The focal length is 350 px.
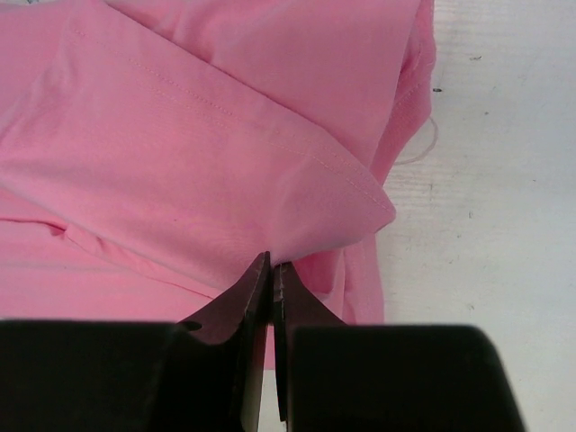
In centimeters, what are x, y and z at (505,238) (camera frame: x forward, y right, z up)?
(20.6, 12.8, -1.0)

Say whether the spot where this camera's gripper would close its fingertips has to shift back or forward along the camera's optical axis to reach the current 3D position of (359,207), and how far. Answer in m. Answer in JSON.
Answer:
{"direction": "forward", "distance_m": 0.020}

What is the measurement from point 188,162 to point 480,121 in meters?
0.155

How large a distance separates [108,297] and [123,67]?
0.506 ft

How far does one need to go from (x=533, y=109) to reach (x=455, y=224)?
71mm

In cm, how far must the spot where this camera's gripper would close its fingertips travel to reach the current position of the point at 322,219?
3.2

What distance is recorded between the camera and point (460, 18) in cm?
16.3

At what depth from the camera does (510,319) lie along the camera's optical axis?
0.228m

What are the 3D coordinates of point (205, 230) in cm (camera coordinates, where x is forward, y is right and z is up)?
(19.8, -4.6, -0.5)

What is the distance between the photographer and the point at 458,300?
22.9 cm

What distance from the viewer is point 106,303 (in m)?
0.249

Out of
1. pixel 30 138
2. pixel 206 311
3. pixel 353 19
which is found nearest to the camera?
pixel 206 311

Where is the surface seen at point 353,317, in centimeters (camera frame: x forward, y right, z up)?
(21.8, 4.0, -5.9)

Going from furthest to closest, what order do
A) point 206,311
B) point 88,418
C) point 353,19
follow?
point 353,19
point 206,311
point 88,418

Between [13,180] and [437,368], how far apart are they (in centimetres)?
25.4

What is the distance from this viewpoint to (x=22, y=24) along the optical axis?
0.187 metres

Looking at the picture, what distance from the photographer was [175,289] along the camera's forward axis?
237 millimetres

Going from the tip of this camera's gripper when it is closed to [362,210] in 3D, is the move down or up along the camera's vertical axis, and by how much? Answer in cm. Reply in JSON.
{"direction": "up", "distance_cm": 2.2}

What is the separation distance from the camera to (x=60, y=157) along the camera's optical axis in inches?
7.87

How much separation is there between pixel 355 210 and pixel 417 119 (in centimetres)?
5.6

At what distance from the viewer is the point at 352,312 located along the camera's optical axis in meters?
0.217

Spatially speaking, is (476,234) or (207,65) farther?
(476,234)

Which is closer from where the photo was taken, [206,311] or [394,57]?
[206,311]

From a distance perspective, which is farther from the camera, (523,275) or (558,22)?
(523,275)

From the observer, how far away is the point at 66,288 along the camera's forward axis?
251 mm

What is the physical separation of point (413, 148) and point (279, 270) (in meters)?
0.116

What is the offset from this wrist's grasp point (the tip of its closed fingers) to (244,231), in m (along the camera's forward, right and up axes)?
(0.043, -0.018, 0.011)
